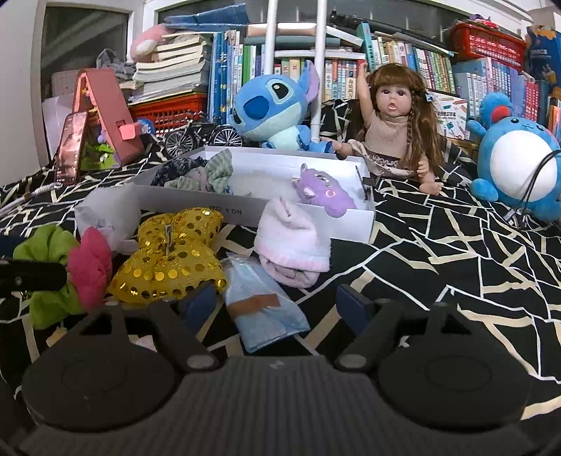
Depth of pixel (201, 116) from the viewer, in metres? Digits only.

0.539

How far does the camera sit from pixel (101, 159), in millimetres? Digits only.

486

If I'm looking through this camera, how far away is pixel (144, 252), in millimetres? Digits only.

170

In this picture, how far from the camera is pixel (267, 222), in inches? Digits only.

7.3

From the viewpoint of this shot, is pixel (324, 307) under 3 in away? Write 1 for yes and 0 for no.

0

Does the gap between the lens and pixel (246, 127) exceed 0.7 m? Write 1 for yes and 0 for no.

0

